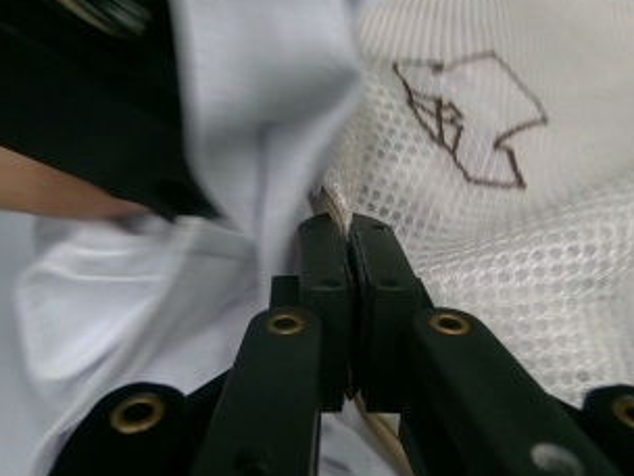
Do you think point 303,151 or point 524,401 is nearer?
point 524,401

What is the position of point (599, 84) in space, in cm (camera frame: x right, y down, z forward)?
(16.9, -9.2, 27.5)

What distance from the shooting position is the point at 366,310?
83 millimetres

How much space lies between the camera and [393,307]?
80 millimetres

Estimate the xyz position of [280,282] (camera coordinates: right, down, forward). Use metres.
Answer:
(-0.007, 0.009, 0.092)

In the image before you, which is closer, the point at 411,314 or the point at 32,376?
the point at 411,314

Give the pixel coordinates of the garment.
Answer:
(257, 101)

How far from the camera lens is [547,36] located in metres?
0.283

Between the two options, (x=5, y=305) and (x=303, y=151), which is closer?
(x=303, y=151)

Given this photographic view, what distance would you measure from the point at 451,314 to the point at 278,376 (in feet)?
0.106

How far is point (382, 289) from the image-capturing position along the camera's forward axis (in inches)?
3.12

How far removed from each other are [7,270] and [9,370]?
0.053m

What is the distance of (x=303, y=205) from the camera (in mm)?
120

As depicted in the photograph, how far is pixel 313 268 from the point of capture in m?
0.088

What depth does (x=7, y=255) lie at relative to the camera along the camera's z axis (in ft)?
0.768

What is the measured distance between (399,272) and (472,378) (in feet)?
0.092

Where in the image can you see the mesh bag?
[539,245]

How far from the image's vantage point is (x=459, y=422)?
5.7 centimetres

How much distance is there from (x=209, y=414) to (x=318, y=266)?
0.114 ft
